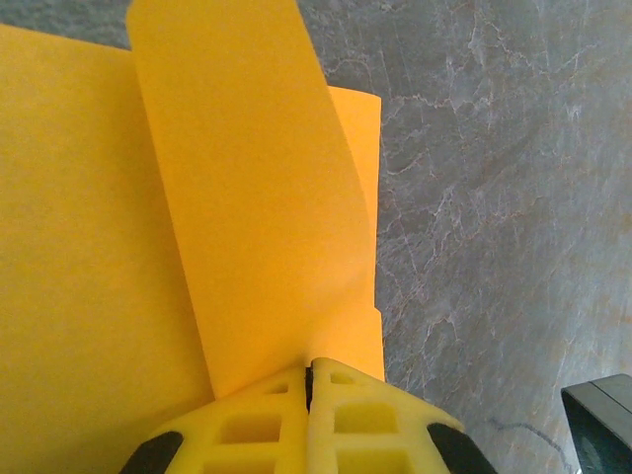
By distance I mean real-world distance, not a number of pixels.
The spot at pixel column 247, row 423 from the spot at pixel column 272, row 188, distance?
About 4.3 centimeters.
how far away is the spot at pixel column 143, row 207 from the spot at pixel column 384, row 422
About 5.7 centimeters.
From the viewpoint of this shot, is the spot at pixel column 383, row 195 under 22 centimeters away?
Yes.
between the spot at pixel column 143, row 207 and the spot at pixel column 471, row 136 which is further from camera
The spot at pixel column 471, row 136.
Between the spot at pixel column 87, row 352 and the spot at pixel column 383, row 195, what's the distance?
About 8.0 centimeters.
Depth estimate for the spot at pixel column 272, row 188, please.
About 7.1 centimeters.
